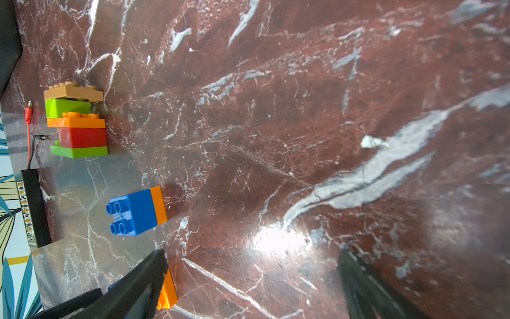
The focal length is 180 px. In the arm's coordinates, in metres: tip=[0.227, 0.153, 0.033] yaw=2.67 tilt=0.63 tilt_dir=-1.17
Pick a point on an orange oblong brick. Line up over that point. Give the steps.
Orange oblong brick: at (87, 121)
Spot straight below the gripper: (271, 236)
Gap right in the picture ≈ -0.204 m
Gap up in the picture ≈ 0.077 m
Picture right, in the arm's axes = (cos(yaw), sin(yaw)) = (cos(2.67), sin(2.67)) = (-0.891, 0.454)
Picture up, in the arm's axes = (-sin(yaw), cos(yaw)) = (-0.454, -0.891)
Move = gap right * picture right + gap up * picture up = -0.204 * (-0.891, 0.454) + 0.077 * (-0.454, -0.891) = (0.147, -0.161) m
Goal = tip + move = (0.227, 0.153) + (0.147, -0.161) = (0.374, -0.008) m
Distance to move = sqrt(0.147^2 + (-0.161)^2) = 0.218 m
Lined up before moving (within 0.02 m)? 0.218 >= 0.02, so no
